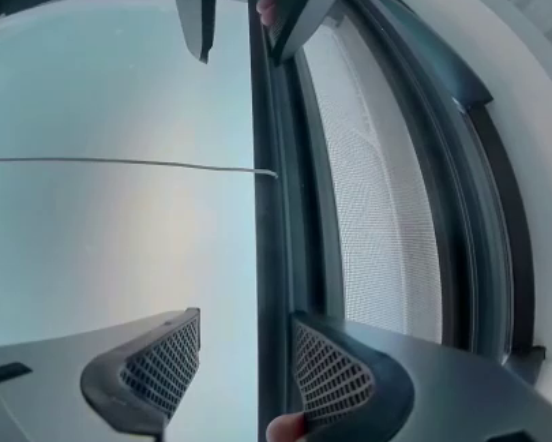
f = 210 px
Prompt: i need the depth for the point at column 94, row 48
In cm, please. Roughly is fine. Return JSON.
Response: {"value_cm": 15}

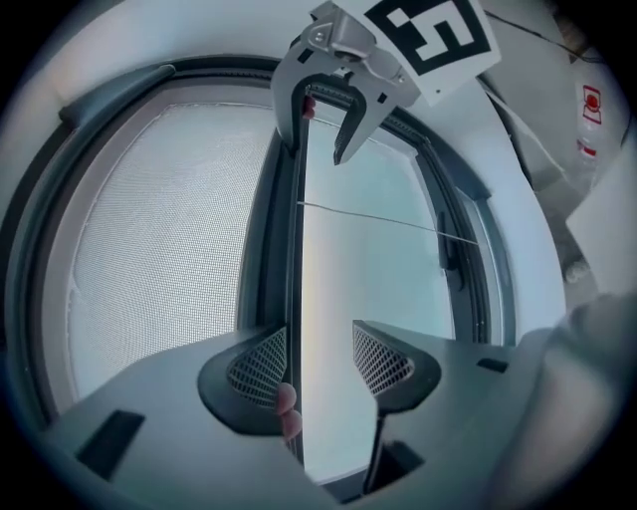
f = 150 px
Prompt: i need the depth for the point at column 360, row 201
In cm, please. Roughly is fine. Return JSON.
Response: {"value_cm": 27}

